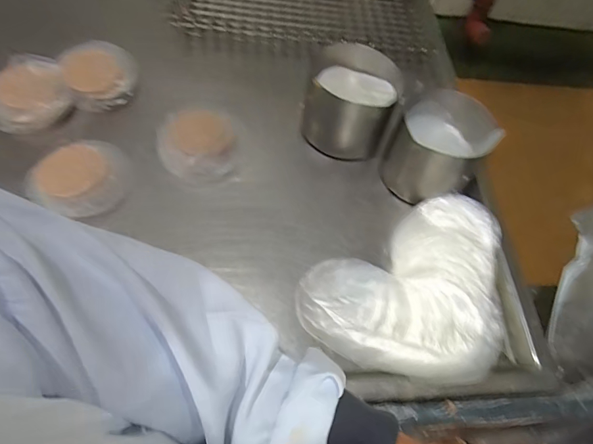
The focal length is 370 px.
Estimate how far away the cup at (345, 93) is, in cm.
59.7
